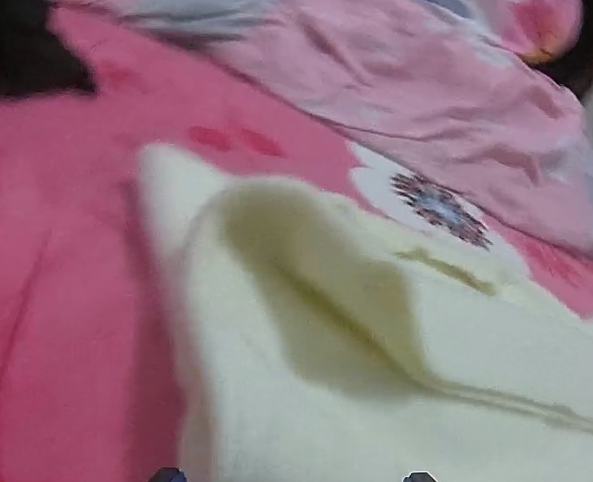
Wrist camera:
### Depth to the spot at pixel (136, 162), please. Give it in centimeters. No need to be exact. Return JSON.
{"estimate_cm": 41}

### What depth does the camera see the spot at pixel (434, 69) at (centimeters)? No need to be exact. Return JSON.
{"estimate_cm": 81}

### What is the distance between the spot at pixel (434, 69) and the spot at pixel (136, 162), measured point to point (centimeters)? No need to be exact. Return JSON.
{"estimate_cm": 54}

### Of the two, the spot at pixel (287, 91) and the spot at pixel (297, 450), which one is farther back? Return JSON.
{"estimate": "spot at pixel (287, 91)"}

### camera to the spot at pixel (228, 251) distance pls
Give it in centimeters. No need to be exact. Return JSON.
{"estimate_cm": 27}

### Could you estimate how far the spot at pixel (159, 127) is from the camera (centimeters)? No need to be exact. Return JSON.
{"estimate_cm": 48}

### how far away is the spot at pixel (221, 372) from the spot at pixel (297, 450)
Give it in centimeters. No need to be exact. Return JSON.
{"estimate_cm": 3}

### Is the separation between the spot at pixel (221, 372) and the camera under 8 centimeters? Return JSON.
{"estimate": false}

